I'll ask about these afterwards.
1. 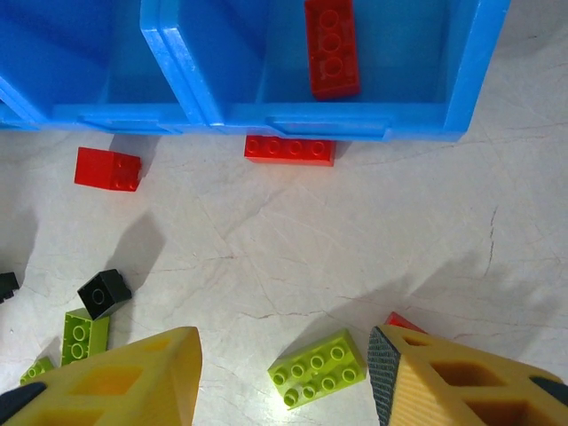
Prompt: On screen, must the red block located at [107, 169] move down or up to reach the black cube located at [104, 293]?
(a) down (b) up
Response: (a) down

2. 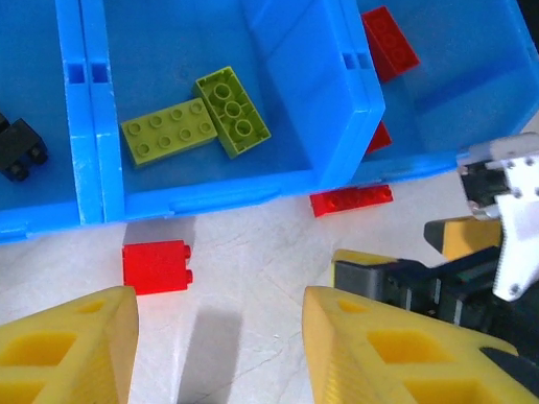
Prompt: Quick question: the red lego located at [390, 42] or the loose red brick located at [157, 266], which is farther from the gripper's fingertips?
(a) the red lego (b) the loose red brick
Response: (a) the red lego

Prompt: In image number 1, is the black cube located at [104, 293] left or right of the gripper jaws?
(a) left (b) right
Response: (a) left

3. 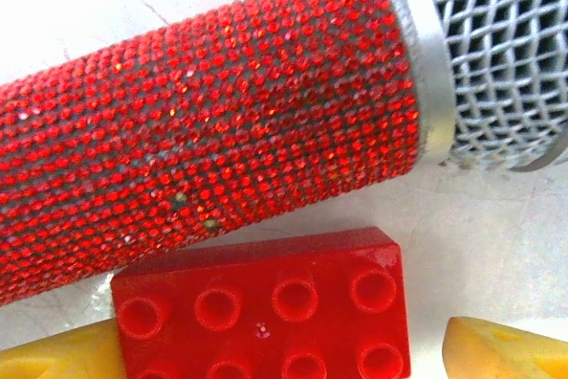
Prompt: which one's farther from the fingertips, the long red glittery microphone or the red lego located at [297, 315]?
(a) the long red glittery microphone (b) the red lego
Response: (a) the long red glittery microphone

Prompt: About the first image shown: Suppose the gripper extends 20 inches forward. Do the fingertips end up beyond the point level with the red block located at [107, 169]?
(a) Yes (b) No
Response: (a) Yes

